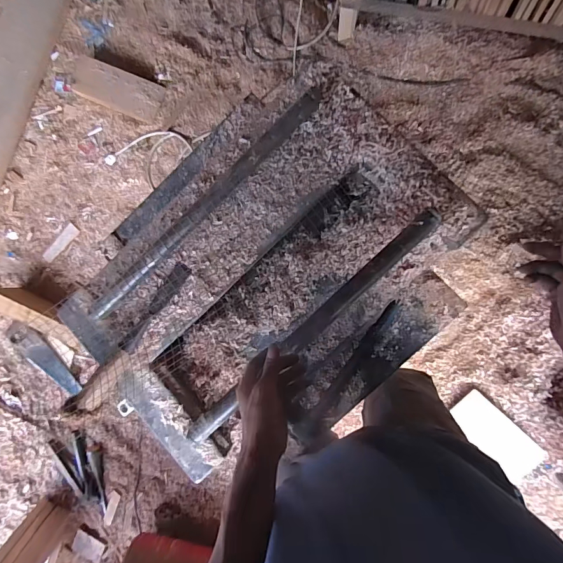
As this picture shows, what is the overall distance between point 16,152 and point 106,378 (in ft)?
4.847

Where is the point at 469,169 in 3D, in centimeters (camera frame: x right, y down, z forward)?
(61.7, -37.0, 122.1)

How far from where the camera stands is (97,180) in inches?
60.31

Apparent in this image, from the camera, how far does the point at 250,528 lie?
1.257 ft

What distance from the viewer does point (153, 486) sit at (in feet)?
4.898

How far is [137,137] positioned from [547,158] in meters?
1.486

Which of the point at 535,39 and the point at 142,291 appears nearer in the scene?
the point at 142,291

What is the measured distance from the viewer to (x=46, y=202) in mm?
1561

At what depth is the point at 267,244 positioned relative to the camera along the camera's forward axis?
0.626 meters

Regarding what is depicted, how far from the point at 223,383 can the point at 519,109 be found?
1.258m

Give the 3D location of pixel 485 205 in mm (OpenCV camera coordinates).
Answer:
(674, -254, 1232)

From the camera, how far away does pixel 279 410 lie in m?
0.462

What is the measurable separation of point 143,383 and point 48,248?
1242 millimetres

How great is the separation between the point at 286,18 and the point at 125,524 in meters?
2.069

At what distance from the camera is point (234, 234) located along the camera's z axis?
635 millimetres

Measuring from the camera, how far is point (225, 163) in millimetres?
644

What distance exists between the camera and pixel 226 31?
141.7 centimetres

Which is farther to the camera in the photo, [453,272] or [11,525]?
[11,525]

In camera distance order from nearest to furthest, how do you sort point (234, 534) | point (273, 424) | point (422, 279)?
1. point (234, 534)
2. point (273, 424)
3. point (422, 279)

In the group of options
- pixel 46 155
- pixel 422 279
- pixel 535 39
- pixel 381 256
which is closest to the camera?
pixel 381 256

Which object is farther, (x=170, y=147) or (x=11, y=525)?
(x=11, y=525)

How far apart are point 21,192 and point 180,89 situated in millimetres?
830

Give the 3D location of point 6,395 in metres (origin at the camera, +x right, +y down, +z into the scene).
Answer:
(-1.197, 0.491, 1.599)
